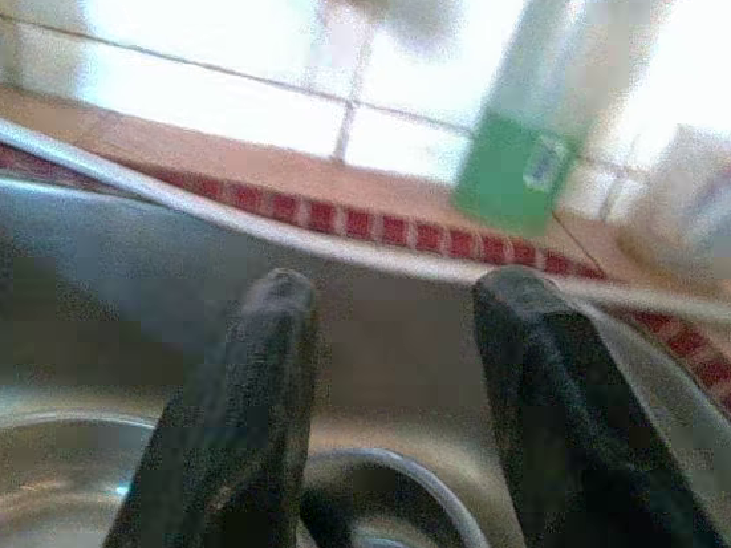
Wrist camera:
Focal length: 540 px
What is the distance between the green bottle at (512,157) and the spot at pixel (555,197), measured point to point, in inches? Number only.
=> 1.3
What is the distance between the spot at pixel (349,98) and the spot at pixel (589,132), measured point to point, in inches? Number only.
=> 5.3
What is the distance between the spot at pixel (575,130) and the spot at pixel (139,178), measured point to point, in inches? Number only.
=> 8.7
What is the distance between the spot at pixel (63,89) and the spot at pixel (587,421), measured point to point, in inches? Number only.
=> 12.6
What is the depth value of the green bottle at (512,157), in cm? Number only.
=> 29.6
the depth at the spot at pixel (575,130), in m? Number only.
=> 0.281
